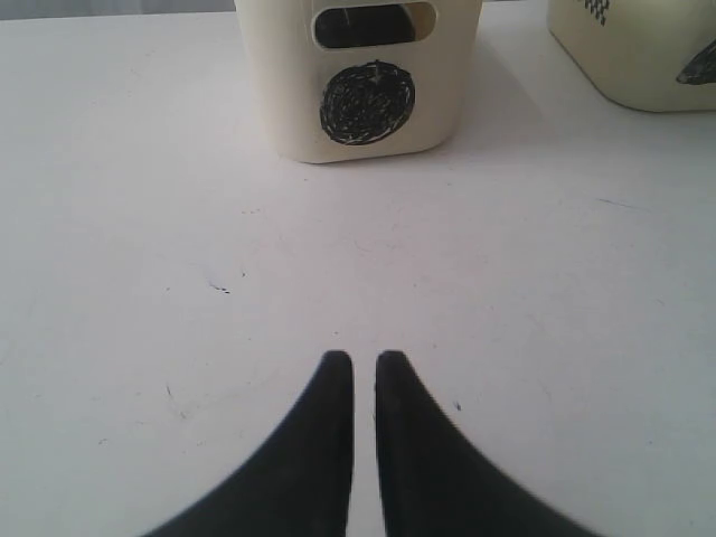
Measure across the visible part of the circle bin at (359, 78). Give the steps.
Actual size ≈ 14.5 cm
Edges: (255, 81), (464, 81)
Size in pixels = 464 - 255 = 209 px
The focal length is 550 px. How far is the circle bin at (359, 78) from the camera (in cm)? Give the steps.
Distance from the camera = focal length × actual size / size in pixels = 550 × 14.5 / 209 = 38.2 cm
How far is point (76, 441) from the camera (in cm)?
24.7
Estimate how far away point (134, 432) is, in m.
0.25
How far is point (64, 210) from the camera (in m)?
0.37
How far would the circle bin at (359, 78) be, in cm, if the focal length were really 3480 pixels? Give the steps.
Distance from the camera = focal length × actual size / size in pixels = 3480 × 14.5 / 209 = 241.4 cm
